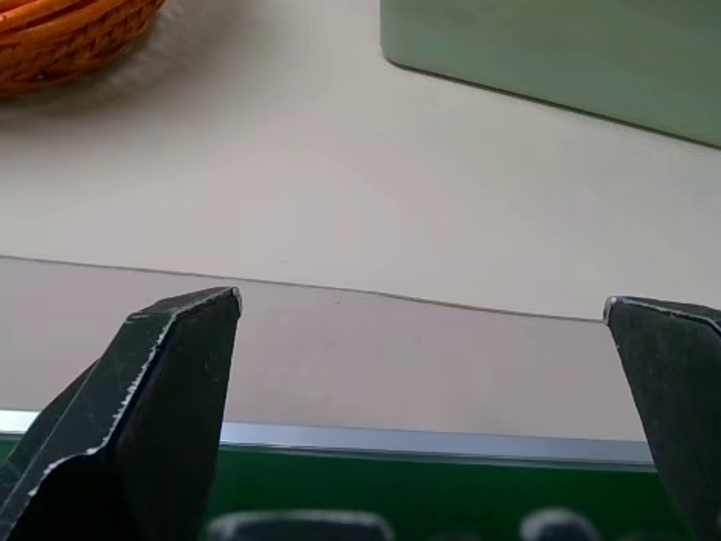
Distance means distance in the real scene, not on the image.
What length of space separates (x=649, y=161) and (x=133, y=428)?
0.299 meters

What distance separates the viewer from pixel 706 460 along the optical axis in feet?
0.242

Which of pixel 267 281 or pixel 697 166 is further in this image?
pixel 697 166

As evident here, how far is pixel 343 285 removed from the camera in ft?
0.709

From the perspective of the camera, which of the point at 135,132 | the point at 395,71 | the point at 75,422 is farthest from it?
the point at 395,71

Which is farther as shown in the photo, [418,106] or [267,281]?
[418,106]

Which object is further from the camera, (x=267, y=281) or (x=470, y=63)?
(x=470, y=63)

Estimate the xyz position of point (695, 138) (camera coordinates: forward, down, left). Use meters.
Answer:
(0.310, -0.069, -0.175)

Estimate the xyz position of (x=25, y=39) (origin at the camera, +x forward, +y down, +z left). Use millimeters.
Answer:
(223, -84, 122)

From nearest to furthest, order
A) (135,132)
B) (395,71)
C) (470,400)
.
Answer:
(470,400)
(135,132)
(395,71)

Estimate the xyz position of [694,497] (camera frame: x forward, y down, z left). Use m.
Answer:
(0.077, 0.030, -0.044)

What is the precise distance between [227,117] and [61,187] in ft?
0.261

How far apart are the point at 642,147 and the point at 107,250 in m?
0.256

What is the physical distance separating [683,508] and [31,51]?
0.252 meters

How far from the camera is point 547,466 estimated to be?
119 millimetres

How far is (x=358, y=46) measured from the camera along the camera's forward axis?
34.1 cm

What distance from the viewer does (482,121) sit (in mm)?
303

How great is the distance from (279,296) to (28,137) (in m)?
0.137

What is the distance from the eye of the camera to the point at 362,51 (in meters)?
0.339

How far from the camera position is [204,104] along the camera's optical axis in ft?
0.939

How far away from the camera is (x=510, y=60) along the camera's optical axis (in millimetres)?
303

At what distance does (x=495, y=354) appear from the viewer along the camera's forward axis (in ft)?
0.660

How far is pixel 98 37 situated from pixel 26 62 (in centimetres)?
2.9
